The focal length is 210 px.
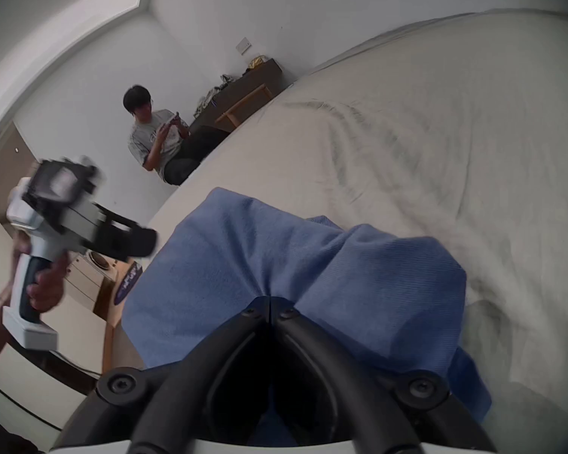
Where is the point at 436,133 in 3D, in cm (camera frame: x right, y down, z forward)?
(13.7, -8.0, 14.7)

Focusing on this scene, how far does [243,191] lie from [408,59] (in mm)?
460

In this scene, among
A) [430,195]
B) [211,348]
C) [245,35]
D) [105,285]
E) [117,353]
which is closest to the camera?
[211,348]

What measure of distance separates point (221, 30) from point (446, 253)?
213.5 cm

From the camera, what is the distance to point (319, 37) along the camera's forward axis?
99.2 cm

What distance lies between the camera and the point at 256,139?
0.532m

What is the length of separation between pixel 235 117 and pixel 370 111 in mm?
1162

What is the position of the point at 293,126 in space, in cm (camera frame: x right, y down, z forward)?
(2.0, -21.0, 41.5)

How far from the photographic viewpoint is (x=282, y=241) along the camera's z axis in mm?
147

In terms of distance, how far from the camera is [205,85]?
186.8cm

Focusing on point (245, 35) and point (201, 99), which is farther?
point (201, 99)

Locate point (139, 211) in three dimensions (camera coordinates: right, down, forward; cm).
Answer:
(-141.8, -12.9, 178.2)

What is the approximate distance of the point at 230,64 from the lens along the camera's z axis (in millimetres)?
1561

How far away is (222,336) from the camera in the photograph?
0.072m

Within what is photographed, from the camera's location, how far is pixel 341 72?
56.3cm

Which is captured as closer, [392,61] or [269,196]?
[269,196]

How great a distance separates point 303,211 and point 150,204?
2.117 meters

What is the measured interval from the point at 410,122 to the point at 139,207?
222.4 centimetres

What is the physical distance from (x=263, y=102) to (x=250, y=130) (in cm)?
75.1

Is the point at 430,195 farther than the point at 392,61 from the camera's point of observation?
No

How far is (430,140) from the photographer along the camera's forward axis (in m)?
0.148

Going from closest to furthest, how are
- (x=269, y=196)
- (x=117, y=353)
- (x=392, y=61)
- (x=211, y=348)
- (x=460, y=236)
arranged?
(x=211, y=348)
(x=460, y=236)
(x=269, y=196)
(x=392, y=61)
(x=117, y=353)

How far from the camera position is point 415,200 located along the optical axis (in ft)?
0.409
